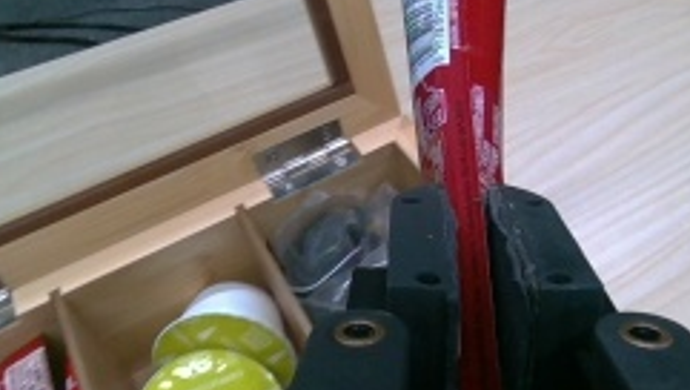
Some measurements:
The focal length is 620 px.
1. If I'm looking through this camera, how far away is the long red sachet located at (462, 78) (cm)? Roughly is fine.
11 cm
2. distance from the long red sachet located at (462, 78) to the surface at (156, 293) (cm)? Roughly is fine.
17 cm
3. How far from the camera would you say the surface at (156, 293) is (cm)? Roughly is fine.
25 cm
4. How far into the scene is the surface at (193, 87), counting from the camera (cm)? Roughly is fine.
42 cm
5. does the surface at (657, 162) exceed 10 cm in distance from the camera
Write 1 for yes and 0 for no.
1
